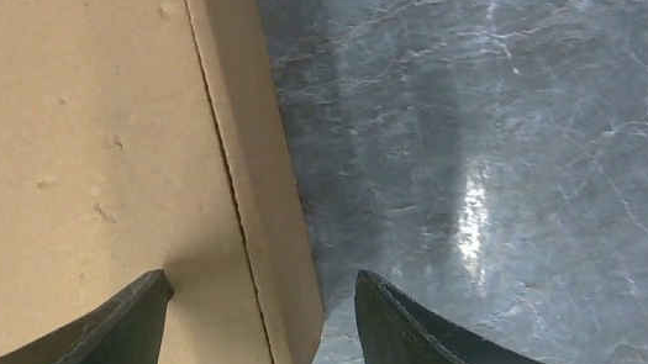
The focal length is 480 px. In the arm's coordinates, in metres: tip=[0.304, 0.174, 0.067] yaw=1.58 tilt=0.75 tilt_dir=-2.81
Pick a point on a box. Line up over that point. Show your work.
Box: at (78, 133)
Spot straight below the gripper: (260, 282)
Offset right in the picture: about -0.057 m
Offset up in the picture: about 0.046 m
Picture right, in the arm's axes = (cos(yaw), sin(yaw)) = (cos(1.58), sin(1.58)) = (-0.009, 1.000)
Picture up, in the arm's axes = (-sin(yaw), cos(yaw)) = (-1.000, -0.009)
Move = offset right * picture right + offset up * picture up = -0.057 * (-0.009, 1.000) + 0.046 * (-1.000, -0.009) = (-0.045, -0.057) m
Goal = tip + move = (0.304, 0.174) + (-0.045, -0.057) = (0.259, 0.117) m
Distance to move = sqrt((-0.045)^2 + (-0.057)^2) = 0.073 m
Lined up before the move (within 0.02 m)? 0.073 >= 0.02, so no
